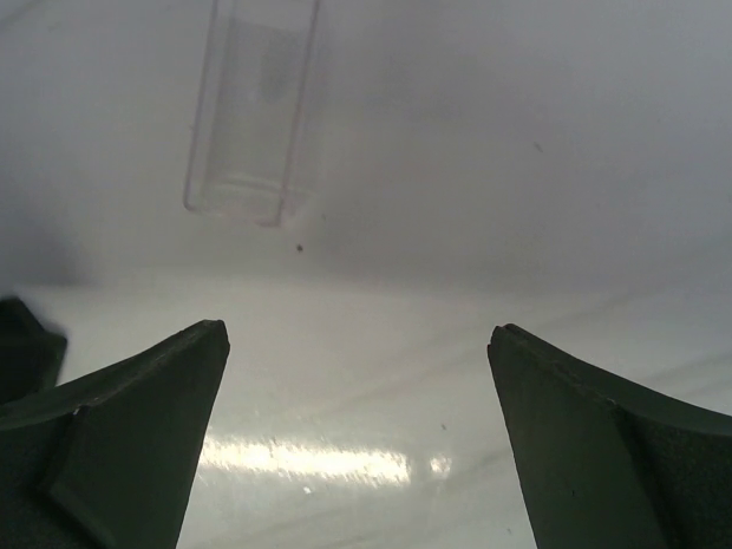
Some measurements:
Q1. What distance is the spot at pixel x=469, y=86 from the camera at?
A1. 18.9 centimeters

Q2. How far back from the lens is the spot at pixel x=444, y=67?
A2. 18.7 centimeters

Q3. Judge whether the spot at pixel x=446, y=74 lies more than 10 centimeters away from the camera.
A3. Yep

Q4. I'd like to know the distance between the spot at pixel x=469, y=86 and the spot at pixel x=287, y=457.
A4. 17.7 centimeters

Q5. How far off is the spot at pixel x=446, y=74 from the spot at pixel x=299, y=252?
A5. 9.4 centimeters

